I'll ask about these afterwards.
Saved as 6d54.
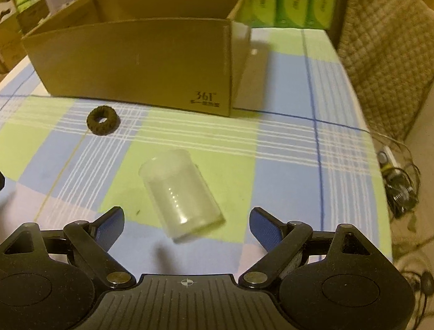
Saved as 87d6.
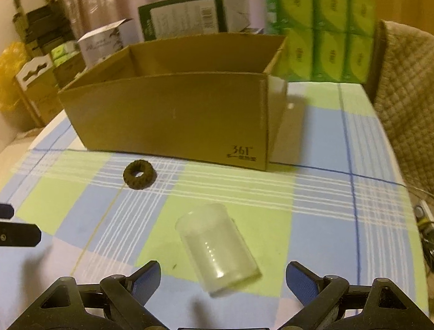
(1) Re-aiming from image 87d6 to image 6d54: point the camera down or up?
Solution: down
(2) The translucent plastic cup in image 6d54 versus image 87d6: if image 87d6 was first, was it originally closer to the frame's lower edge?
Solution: yes
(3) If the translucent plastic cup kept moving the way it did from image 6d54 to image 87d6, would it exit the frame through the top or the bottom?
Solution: the bottom
